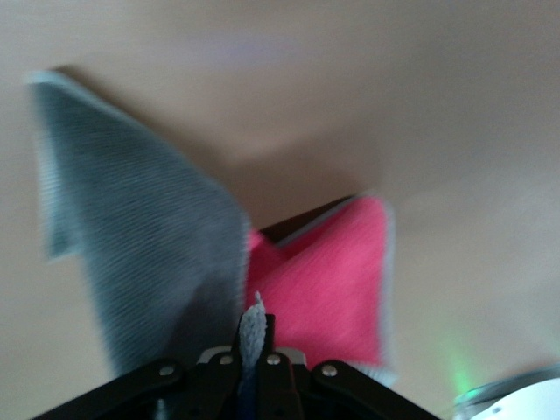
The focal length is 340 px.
In this picture, how far from the camera is the cloth at [140, 237], in centimetres? It may not be in the frame, in which case answer 'n/a'.
15.7 centimeters.

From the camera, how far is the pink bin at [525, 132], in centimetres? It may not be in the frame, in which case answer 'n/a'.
n/a

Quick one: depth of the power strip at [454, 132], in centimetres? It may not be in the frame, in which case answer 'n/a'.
n/a

Is the point at [240, 331] set back farther from the camera than the point at [179, 185]?
Nope.

